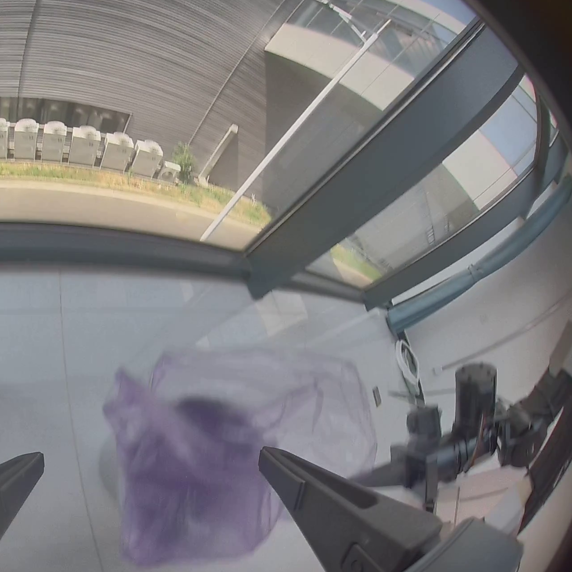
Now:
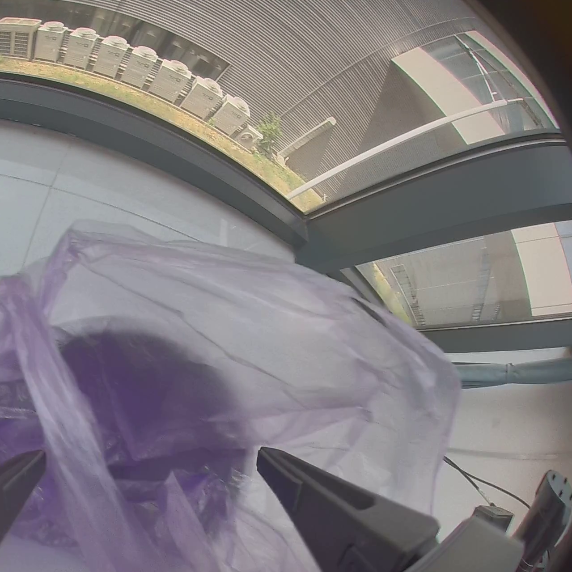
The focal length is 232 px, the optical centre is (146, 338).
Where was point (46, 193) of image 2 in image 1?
[60, 316]
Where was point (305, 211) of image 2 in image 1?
[243, 248]
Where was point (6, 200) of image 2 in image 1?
[33, 331]
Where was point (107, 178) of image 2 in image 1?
[97, 289]
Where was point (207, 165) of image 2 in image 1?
[162, 251]
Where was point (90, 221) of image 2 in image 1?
[99, 327]
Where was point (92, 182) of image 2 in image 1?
[88, 296]
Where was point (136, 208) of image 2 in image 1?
[125, 305]
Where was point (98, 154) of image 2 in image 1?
[82, 271]
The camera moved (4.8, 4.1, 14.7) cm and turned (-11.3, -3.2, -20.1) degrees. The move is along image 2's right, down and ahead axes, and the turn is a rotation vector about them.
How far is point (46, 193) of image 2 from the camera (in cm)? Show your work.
Match in image 1: (60, 316)
Lens distortion: too large to triangulate
Depth by eye ~ 32.9 cm
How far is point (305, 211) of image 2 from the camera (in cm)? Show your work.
Match in image 1: (243, 248)
Lens distortion: too large to triangulate
Depth by eye ~ 53.2 cm
